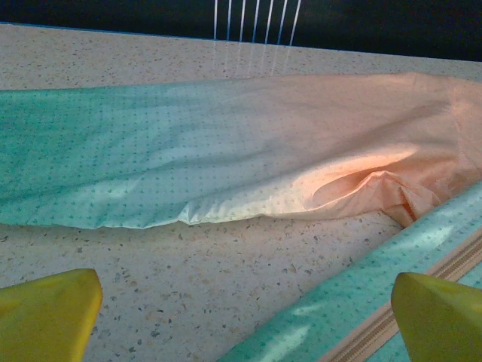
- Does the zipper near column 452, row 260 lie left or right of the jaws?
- right
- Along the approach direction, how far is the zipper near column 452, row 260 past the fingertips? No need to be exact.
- 7 cm
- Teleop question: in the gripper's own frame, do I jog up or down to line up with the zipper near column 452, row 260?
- down
